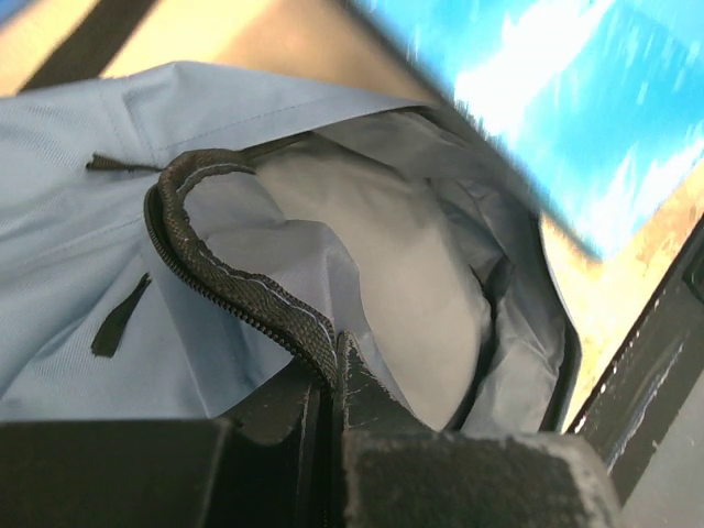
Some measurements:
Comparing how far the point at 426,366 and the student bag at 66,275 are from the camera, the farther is the point at 426,366.
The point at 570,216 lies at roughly 200 millimeters from the camera.
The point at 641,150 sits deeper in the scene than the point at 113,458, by 166 millimeters.
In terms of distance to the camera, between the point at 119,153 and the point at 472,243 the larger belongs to the point at 472,243.
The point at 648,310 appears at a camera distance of 457 millimeters.
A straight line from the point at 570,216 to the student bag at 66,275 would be 248 millimeters long.
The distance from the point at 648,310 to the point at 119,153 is 509 millimeters.
